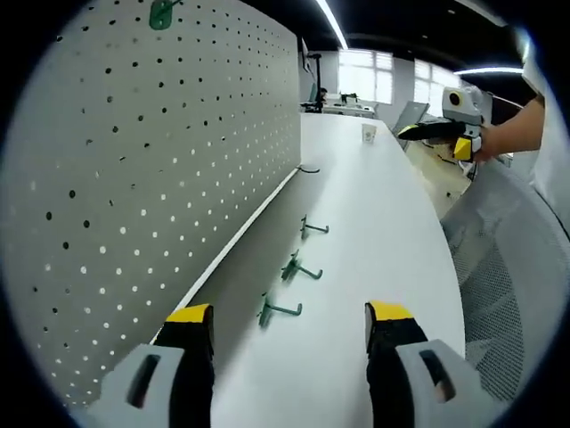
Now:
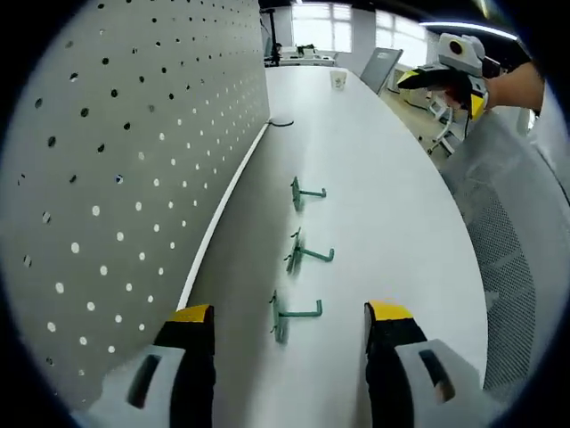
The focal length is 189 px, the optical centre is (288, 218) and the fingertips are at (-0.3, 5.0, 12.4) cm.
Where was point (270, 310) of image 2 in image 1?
[261, 302]
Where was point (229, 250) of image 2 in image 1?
[234, 268]
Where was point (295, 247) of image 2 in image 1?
[292, 262]
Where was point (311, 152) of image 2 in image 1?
[328, 196]
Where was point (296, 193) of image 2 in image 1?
[303, 226]
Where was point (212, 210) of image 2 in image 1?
[226, 240]
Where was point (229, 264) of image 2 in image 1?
[232, 276]
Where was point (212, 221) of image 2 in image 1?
[223, 249]
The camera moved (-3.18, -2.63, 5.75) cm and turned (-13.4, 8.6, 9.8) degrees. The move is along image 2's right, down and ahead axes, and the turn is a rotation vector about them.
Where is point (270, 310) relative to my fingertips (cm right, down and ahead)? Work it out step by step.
Match in image 1: (261, 302)
Lens distortion: small
With the camera's turn undone = (261, 302) rotated by (13.4, -8.6, -9.8) degrees = (245, 260)
Shift in y = 260 − 310 = -50 px
Pixels from centre = 260 − 218 = 42 px
Depth = (focal length × move down − pixels from centre × move ahead) / shift = (189 × (-2.63) − 42 × 5.75) / (-50) = (-497.07 − 241.5) / (-50) = -738.57 / (-50) = 14.8 cm
Right of the camera ≈ -1.5 cm
Down from the camera ≈ 7.9 cm
From the fingertips = (right, down, depth) − fingertips = (-1.5, 7.9, 14.8) − (-0.3, 5.0, 12.4) = (-1.2, 2.9, 2.4) cm
Between the fingers? no
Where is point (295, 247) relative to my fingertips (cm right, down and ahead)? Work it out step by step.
Match in image 1: (292, 262)
Lens distortion: small
With the camera's turn undone = (292, 262) rotated by (13.4, -8.6, -9.8) degrees = (267, 218)
Shift in y = 218 − 247 = -29 px
Pixels from centre = 218 − 218 = 0 px
Depth = (focal length × move down − pixels from centre × move ahead) / shift = (189 × (-2.63) − 0 × 5.75) / (-29) = (-497.07 − 0) / (-29) = -497.07 / (-29) = 17.1 cm
Right of the camera = (x − centre x) × depth / focal length = (295 − 288) × 17.1 / 189 = 0.6 cm
Down from the camera = (y − centre y) × depth / focal length = (247 − 218) × 17.1 / 189 = 2.6 cm
From the fingertips = (right, down, depth) − fingertips = (0.6, 2.6, 17.1) − (-0.3, 5.0, 12.4) = (0.9, -2.4, 4.7) cm
Between the fingers? no
